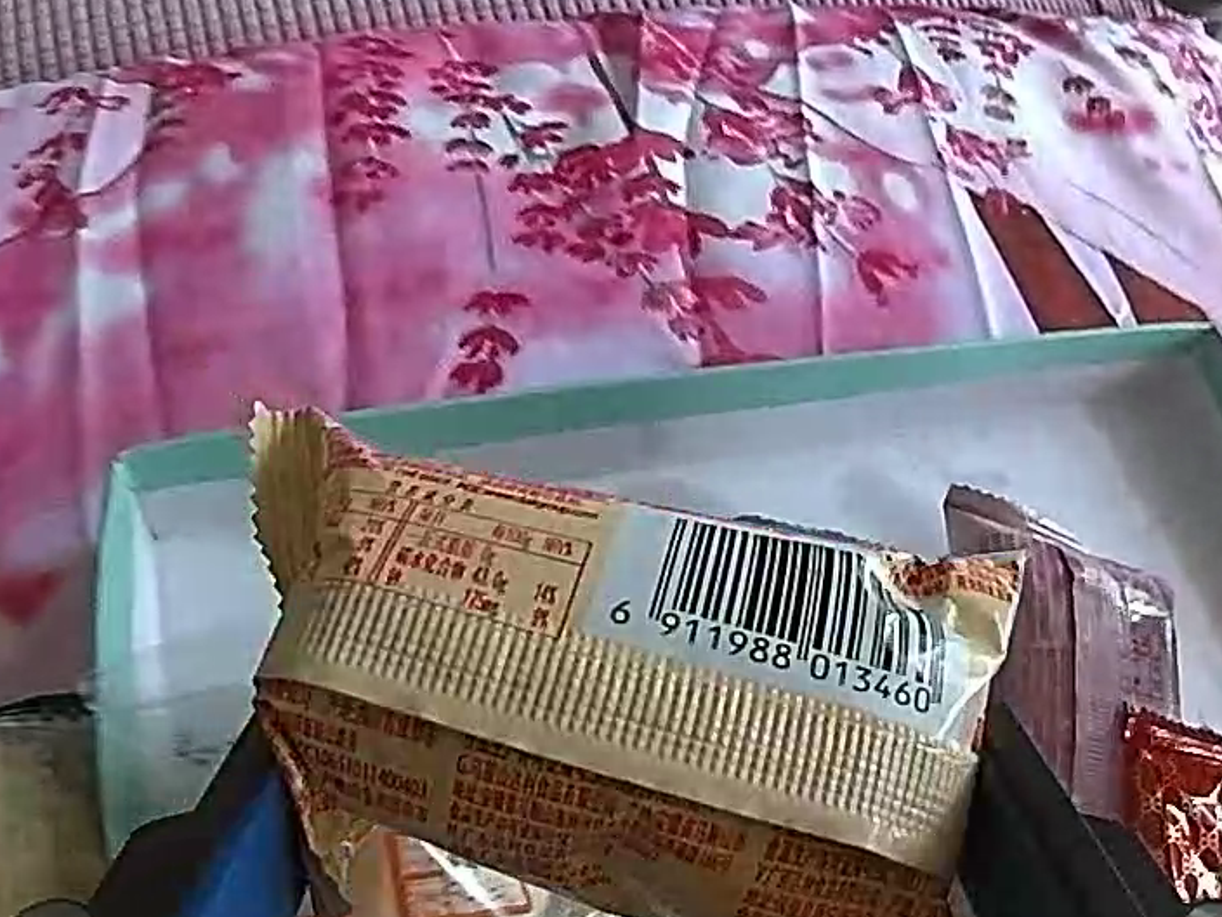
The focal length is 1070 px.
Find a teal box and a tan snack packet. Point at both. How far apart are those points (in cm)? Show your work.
Teal box: pixel (684, 388), depth ≈ 22.8 cm
Tan snack packet: pixel (632, 692), depth ≈ 9.9 cm
Gap across the image ≈ 3.7 cm
Depth gap = 22.8 - 9.9 = 12.9 cm
Distance = √(gap across the image² + depth gap²) = √(3.7² + 12.9²) = 13.4 cm
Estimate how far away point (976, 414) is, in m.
0.265
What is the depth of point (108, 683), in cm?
16.2
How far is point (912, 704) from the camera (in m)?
0.100
